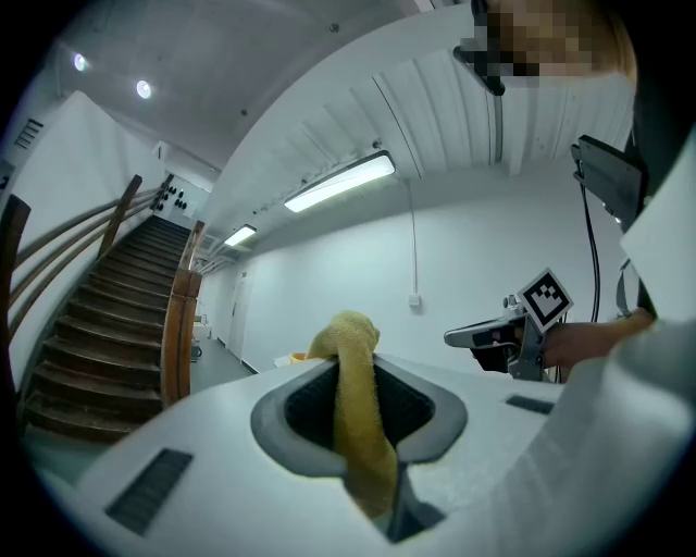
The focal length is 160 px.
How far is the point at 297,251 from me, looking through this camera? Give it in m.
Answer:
2.33
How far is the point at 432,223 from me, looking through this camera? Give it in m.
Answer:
1.33
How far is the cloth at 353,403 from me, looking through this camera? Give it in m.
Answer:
0.08
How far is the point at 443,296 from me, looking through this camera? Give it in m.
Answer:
1.15
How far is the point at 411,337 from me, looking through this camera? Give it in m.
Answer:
1.19
